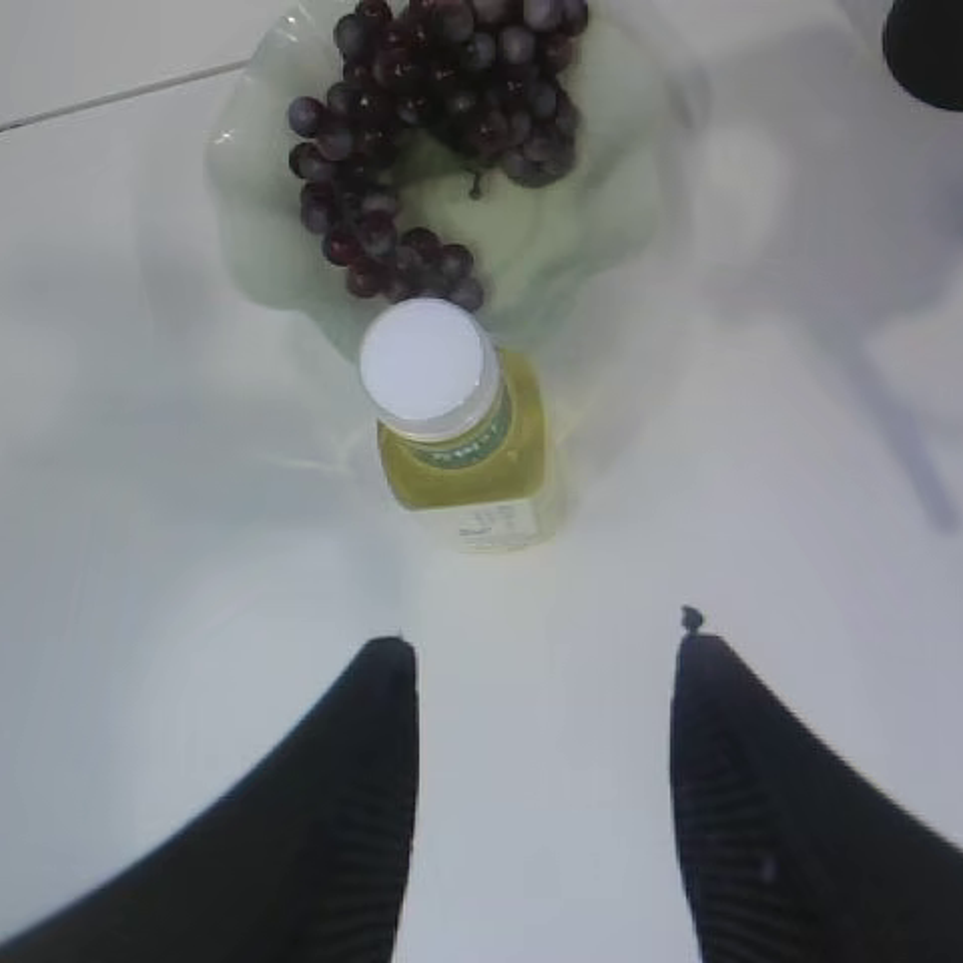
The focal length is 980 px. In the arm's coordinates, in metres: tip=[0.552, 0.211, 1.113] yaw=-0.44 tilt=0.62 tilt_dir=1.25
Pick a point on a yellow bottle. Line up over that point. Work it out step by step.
Yellow bottle: at (468, 462)
Where the gripper would land: (593, 699)
Offset right in the picture ≈ -0.040 m
Offset up in the picture ≈ 0.077 m
Picture right, in the arm's axes = (cos(yaw), sin(yaw)) = (cos(-0.44), sin(-0.44)) = (0.905, -0.426)
Picture up, in the arm's axes = (-sin(yaw), cos(yaw)) = (0.426, 0.905)
Move = offset right × picture right + offset up × picture up = -0.040 × (0.905, -0.426) + 0.077 × (0.426, 0.905) = (-0.003, 0.087) m
New position = tip + move = (0.552, 0.211) + (-0.003, 0.087) = (0.549, 0.298) m
Length of the move = √((-0.003)² + 0.087²) = 0.087 m
Already lined up (within 0.02 m)? 0.087 ≥ 0.02, so no
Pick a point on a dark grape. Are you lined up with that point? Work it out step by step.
Dark grape: at (307, 111)
Where the gripper would land: (593, 699)
Offset right in the picture ≈ -0.135 m
Offset up in the picture ≈ 0.273 m
Picture right, in the arm's axes = (cos(yaw), sin(yaw)) = (cos(-0.44), sin(-0.44)) = (0.905, -0.426)
Picture up, in the arm's axes = (-sin(yaw), cos(yaw)) = (0.426, 0.905)
Move = offset right × picture right + offset up × picture up = -0.135 × (0.905, -0.426) + 0.273 × (0.426, 0.905) = (-0.006, 0.305) m
New position = tip + move = (0.552, 0.211) + (-0.006, 0.305) = (0.546, 0.516) m
Length of the move = √((-0.006)² + 0.305²) = 0.305 m
Lined up (within 0.02 m)? 0.305 ≥ 0.02, so no
